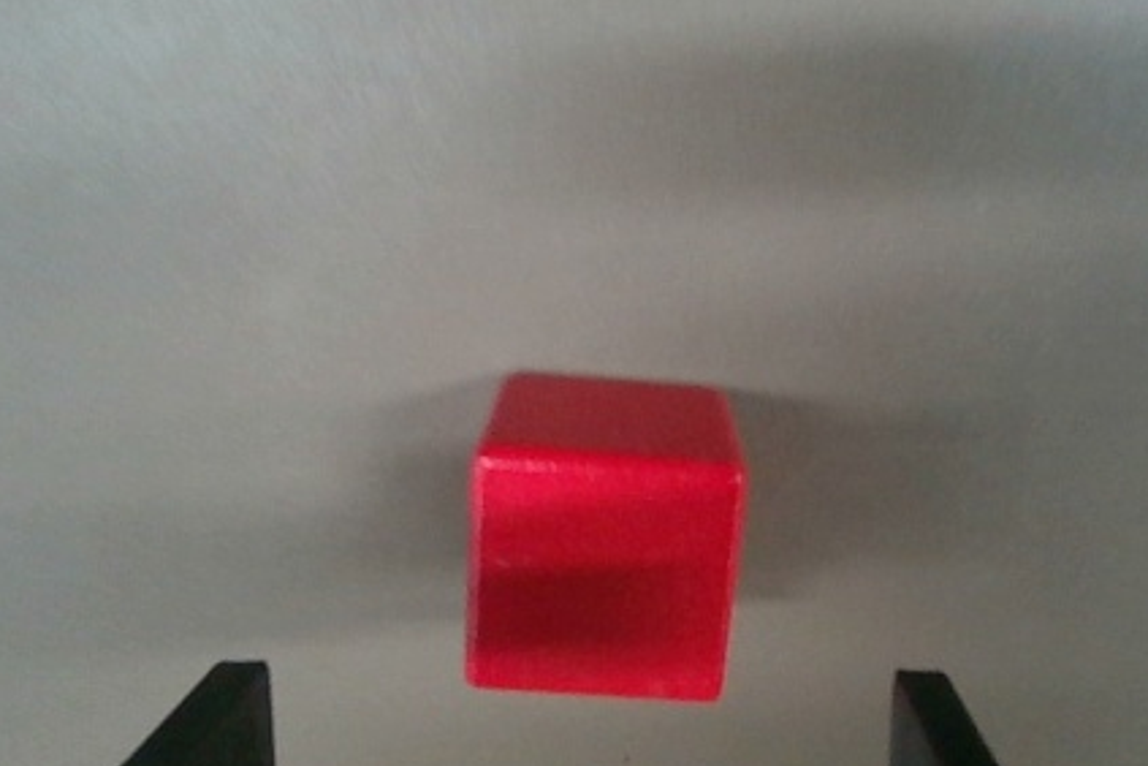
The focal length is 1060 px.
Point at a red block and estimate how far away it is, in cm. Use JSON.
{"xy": [606, 482], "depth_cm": 19.6}
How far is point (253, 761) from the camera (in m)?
0.144
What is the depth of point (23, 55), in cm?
22.5
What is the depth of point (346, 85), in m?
0.227
